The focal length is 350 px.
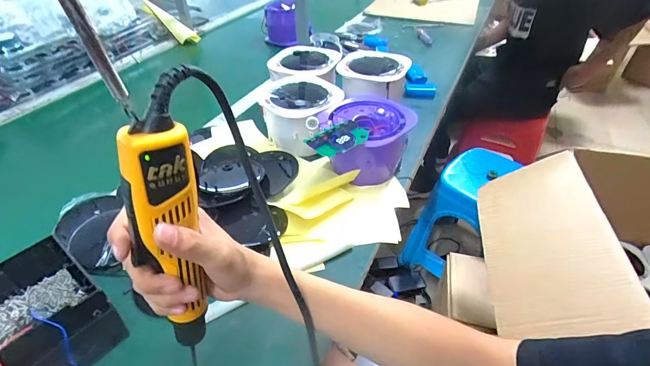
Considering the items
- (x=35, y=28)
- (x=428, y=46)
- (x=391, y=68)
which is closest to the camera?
(x=391, y=68)

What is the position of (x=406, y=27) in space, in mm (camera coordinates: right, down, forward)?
(276, -527, 1204)

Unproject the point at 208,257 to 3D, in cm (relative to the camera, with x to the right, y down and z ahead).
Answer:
(-8.3, 5.3, 25.1)

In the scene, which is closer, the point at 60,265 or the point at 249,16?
the point at 60,265

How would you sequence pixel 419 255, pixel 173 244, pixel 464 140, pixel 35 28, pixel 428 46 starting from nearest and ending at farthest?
pixel 173 244 < pixel 35 28 < pixel 428 46 < pixel 419 255 < pixel 464 140

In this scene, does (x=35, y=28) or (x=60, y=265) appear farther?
(x=35, y=28)

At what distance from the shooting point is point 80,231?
20.32 inches

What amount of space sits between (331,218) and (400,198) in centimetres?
12.5

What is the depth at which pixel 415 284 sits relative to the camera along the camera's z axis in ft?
4.28

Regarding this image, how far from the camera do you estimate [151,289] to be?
0.26 meters

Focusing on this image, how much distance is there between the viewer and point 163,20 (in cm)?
108.7

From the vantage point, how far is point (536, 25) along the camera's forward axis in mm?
1204

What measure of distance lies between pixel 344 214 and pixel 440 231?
3.489ft

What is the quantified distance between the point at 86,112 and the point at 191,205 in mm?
874

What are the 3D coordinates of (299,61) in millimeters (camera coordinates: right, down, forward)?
(-55, -260, 756)

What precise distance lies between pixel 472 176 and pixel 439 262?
0.34 meters

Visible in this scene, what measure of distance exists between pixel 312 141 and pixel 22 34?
0.76 metres

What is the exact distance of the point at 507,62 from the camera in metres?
1.34

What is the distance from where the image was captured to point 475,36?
1.22 meters

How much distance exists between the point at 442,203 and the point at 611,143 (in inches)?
66.61

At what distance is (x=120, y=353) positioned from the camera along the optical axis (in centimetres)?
38.4

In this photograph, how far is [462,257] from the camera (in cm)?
102.0
